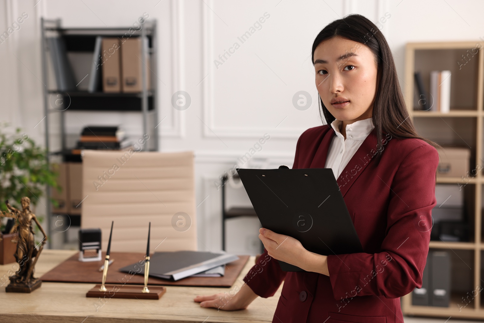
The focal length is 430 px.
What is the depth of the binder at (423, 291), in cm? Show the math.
Edge pixels: (428, 252), (426, 305)
True size ≈ 35.8 cm
Apparent size = sqrt((428 - 426)^2 + (305 - 252)^2) = 53 px
Distance from the camera = focal length * true size / apparent size = 430 * 35.8 / 53 = 290.5 cm
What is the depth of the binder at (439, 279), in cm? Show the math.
Edge pixels: (440, 251), (440, 306)
True size ≈ 36.9 cm
Apparent size = 306 - 251 = 55 px
Distance from the camera = focal length * true size / apparent size = 430 * 36.9 / 55 = 288.5 cm
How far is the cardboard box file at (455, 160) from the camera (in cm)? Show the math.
Edge pixels: (438, 162), (469, 162)
True size ≈ 20.3 cm
Apparent size = 469 - 438 = 31 px
Distance from the camera = focal length * true size / apparent size = 430 * 20.3 / 31 = 281.6 cm
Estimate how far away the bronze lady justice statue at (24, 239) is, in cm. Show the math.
Edge pixels: (25, 196), (25, 292)
True size ≈ 32.1 cm
Apparent size = 292 - 196 = 96 px
Distance from the camera = focal length * true size / apparent size = 430 * 32.1 / 96 = 143.8 cm
